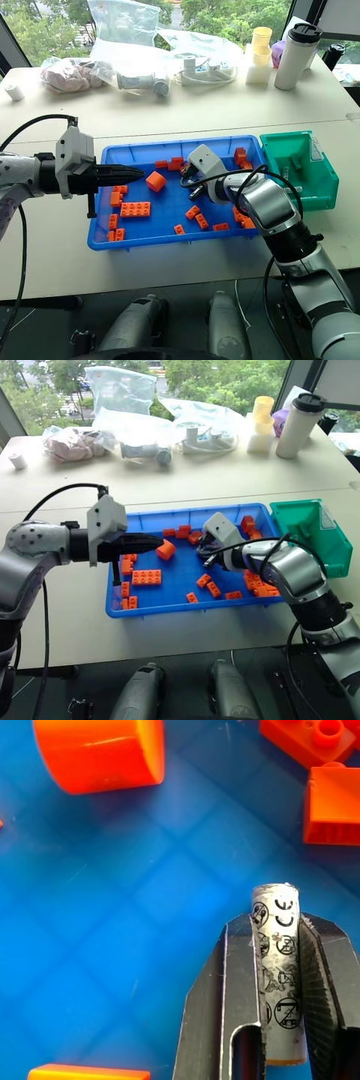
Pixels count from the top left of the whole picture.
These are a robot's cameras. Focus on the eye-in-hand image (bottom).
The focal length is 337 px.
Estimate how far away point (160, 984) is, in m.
0.107
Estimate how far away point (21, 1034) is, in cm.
10.5
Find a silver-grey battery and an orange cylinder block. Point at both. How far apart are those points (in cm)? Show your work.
Silver-grey battery: at (277, 954), depth ≈ 8.9 cm
Orange cylinder block: at (99, 742), depth ≈ 9.8 cm
Offset in the image plane ≈ 7.9 cm
Depth offset = 9.8 − 8.9 = 0.9 cm
Total distance = √(offset in the image plane² + depth offset²) = √(7.9² + 0.9²) = 8.0 cm
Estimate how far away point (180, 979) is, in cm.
10.7
